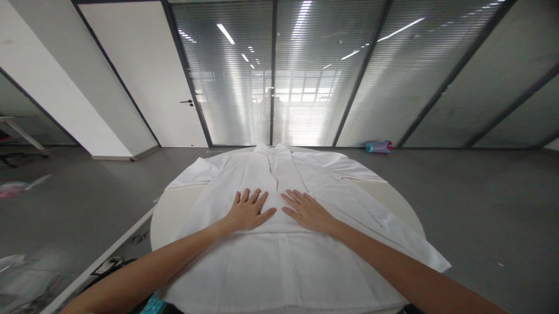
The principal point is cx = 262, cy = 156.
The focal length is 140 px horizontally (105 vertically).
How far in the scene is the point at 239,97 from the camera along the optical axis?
373.9 cm

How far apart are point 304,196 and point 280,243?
0.176 m

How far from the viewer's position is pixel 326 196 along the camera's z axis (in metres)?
0.433

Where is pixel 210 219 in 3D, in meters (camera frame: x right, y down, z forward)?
(-0.139, 0.220, 0.366)

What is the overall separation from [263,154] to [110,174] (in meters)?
2.204

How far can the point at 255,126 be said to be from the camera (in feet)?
17.172

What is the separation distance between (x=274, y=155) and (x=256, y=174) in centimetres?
18.0

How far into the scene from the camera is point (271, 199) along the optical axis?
0.412 meters

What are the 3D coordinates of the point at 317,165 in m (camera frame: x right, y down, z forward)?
(0.233, 0.049, 0.594)

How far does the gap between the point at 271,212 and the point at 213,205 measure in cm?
17.7

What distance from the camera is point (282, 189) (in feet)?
1.507

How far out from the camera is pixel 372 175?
55.2cm

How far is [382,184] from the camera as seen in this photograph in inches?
19.63

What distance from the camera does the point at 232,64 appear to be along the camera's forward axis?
3188 millimetres

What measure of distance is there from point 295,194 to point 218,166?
1.155ft

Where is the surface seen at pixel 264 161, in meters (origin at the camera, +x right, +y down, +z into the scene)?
(0.007, 0.028, 0.626)

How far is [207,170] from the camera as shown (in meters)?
0.575

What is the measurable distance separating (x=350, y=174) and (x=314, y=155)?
194 mm
